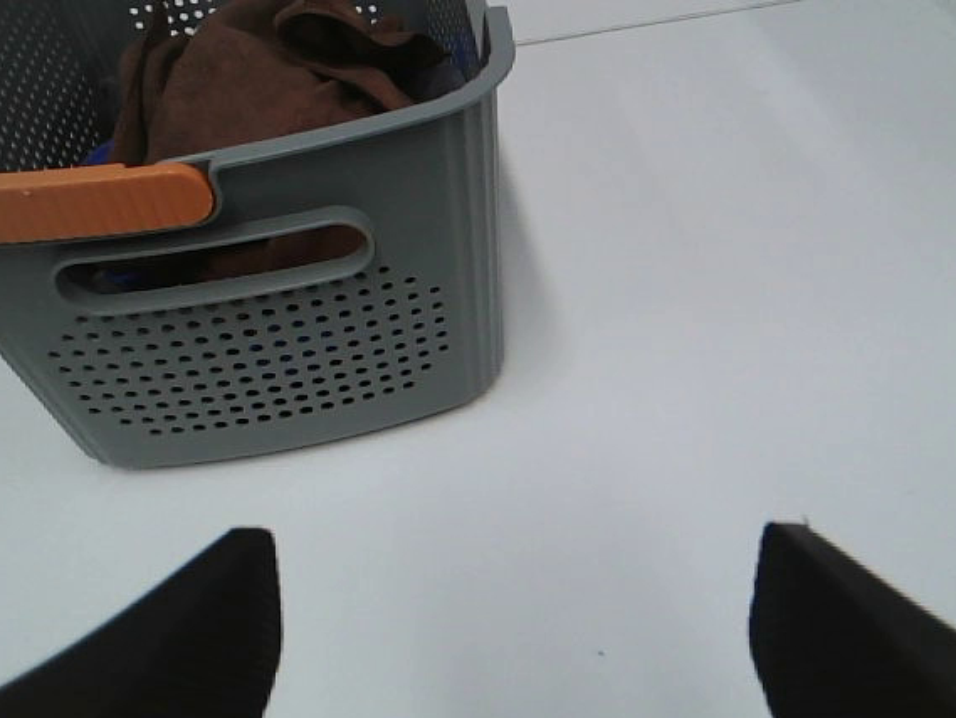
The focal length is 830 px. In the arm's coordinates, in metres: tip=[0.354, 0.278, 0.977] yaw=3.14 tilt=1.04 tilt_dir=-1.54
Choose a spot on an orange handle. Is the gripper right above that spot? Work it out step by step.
Orange handle: pixel (98, 200)
Spot straight below the gripper: below the picture
Error right in the picture ~ -0.143 m
Error up in the picture ~ 0.172 m
Picture right, in the arm's axes = (cos(yaw), sin(yaw)) = (cos(3.14), sin(3.14)) = (-1.000, 0.002)
Picture up, in the arm's axes = (-sin(yaw), cos(yaw)) = (-0.002, -1.000)
Move = error right * picture right + error up * picture up = -0.143 * (-1.000, 0.002) + 0.172 * (-0.002, -1.000) = (0.143, -0.172) m
Target = tip + move = (0.354, 0.278) + (0.143, -0.172) = (0.497, 0.106) m
Length of the move = sqrt(0.143**2 + (-0.172)**2) = 0.224 m
Lined up (within 0.02 m)? 0.224 >= 0.02, so no
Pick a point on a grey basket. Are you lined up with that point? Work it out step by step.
Grey basket: pixel (380, 337)
Spot straight below the gripper: below the picture
Error right in the picture ~ -0.067 m
Error up in the picture ~ 0.199 m
Picture right, in the arm's axes = (cos(yaw), sin(yaw)) = (cos(3.14), sin(3.14)) = (-1.000, 0.002)
Picture up, in the arm's axes = (-sin(yaw), cos(yaw)) = (-0.002, -1.000)
Move = error right * picture right + error up * picture up = -0.067 * (-1.000, 0.002) + 0.199 * (-0.002, -1.000) = (0.067, -0.199) m
Target = tip + move = (0.354, 0.278) + (0.067, -0.199) = (0.421, 0.079) m
Length of the move = sqrt(0.067**2 + (-0.199)**2) = 0.210 m
Lined up (within 0.02 m)? 0.210 >= 0.02, so no
